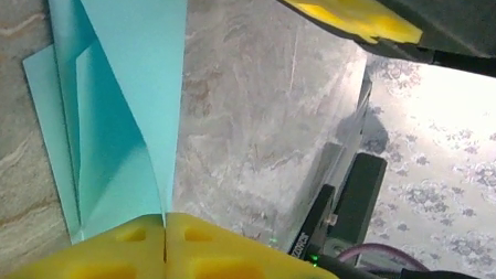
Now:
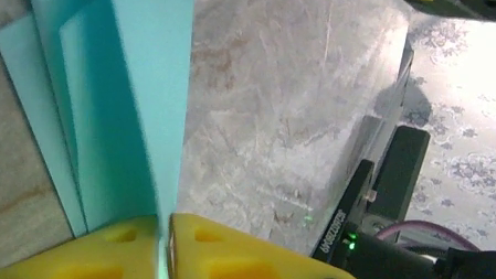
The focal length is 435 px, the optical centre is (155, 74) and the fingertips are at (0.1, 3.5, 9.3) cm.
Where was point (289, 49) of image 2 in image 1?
[259, 80]
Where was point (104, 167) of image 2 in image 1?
[100, 182]
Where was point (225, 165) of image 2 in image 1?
[201, 185]
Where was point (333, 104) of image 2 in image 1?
[297, 131]
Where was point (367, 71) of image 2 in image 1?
[329, 100]
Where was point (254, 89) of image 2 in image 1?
[227, 117]
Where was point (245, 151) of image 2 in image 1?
[218, 173]
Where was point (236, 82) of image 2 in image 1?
[212, 109]
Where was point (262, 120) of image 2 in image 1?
[233, 145]
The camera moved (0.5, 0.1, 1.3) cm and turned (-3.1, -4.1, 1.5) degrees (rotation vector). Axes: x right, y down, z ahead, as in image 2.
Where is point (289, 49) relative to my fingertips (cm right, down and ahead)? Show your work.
Same point in image 1: (259, 80)
Lens distortion: small
Corrected for the turn = (259, 80) rotated by (3.1, 4.1, -1.5) degrees = (292, 53)
Parallax in y = 53 − 49 = 4 px, too small to triangulate
Depth ≈ 15.4 cm
Right of the camera = (x − centre x) × depth ÷ focal length = (289 − 155) × 15.4 ÷ 435 = 4.7 cm
Down from the camera = (y − centre y) × depth ÷ focal length = (49 − 74) × 15.4 ÷ 435 = -0.9 cm
From the fingertips = (right, down, depth) − fingertips = (4.7, -0.9, 15.4) − (0.1, 3.5, 9.3) = (4.6, -4.4, 6.1) cm
Between the fingers? no
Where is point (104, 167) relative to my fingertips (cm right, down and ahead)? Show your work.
Same point in image 1: (100, 182)
Lens distortion: small
Corrected for the turn = (100, 182) rotated by (3.1, 4.1, -1.5) degrees = (134, 158)
Parallax in x = 134 − 104 = 30 px
Pixels from centre = 134 − 155 = -21 px
Depth = (focal length × move right − pixels from centre × move ahead) ÷ parallax = (435 × 0.5 − (-21) × 1.3) ÷ 30 = (217.5 − (-27.3)) ÷ 30 = 244.8 ÷ 30 = 8.2 cm
Right of the camera = (x − centre x) × depth ÷ focal length = (104 − 155) × 8.2 ÷ 435 = -1.0 cm
Down from the camera = (y − centre y) × depth ÷ focal length = (167 − 74) × 8.2 ÷ 435 = 1.8 cm
From the fingertips = (right, down, depth) − fingertips = (-1.0, 1.8, 8.2) − (0.1, 3.5, 9.3) = (-1.1, -1.7, -1.1) cm
Between the fingers? no
